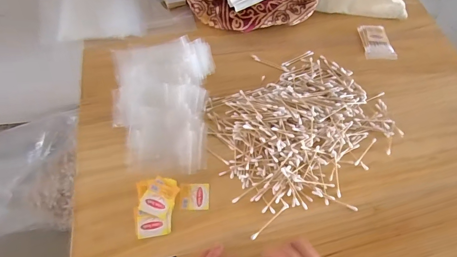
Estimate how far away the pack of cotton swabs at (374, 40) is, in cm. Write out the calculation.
Endpoints: (357, 27), (397, 58)
Actual size ≈ 10.7 cm
Apparent size = √((397 − 357)² + (58 − 27)²) = 51 px
Focal length ≈ 320 px
Depth = focal length × actual size ÷ apparent size = 320 × 10.7 ÷ 51 = 67.1 cm
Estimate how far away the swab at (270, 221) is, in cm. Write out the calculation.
Endpoints: (251, 239), (288, 205)
Actual size ≈ 7.2 cm
Apparent size = √((288 − 251)² + (239 − 205)²) = 50 px
Depth = focal length × actual size ÷ apparent size = 320 × 7.2 ÷ 50 = 46.1 cm
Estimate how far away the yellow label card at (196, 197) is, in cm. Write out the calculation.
Endpoints: (180, 197), (209, 197)
Actual size ≈ 4.3 cm
Apparent size = 209 − 180 = 29 px
Depth = focal length × actual size ÷ apparent size = 320 × 4.3 ÷ 29 = 47.4 cm
